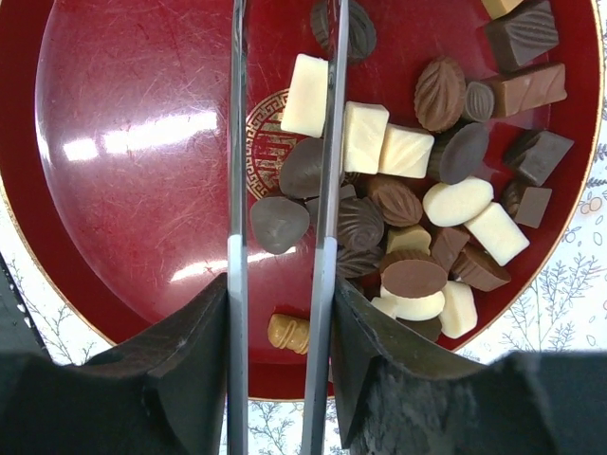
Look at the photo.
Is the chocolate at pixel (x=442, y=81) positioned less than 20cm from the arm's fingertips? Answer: Yes.
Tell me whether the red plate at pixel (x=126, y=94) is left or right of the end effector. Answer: Left.
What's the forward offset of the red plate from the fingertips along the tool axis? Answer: ~10.7cm.
